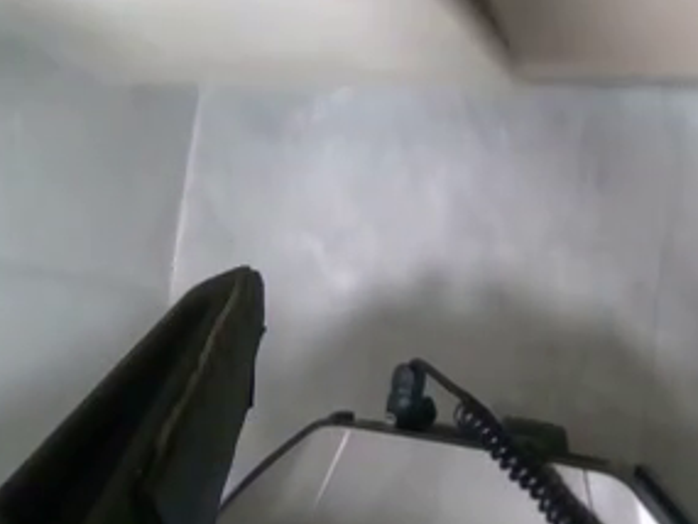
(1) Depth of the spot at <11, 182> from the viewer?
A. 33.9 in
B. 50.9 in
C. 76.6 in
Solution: A.
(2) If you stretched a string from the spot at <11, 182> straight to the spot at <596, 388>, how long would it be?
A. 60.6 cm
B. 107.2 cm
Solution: A.
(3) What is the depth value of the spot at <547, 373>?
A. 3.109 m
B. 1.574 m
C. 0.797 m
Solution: C.
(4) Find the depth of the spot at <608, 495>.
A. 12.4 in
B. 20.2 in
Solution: B.
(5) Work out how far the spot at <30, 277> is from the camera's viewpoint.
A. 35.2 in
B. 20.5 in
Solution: A.
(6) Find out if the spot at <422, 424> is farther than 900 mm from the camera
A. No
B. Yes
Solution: A.
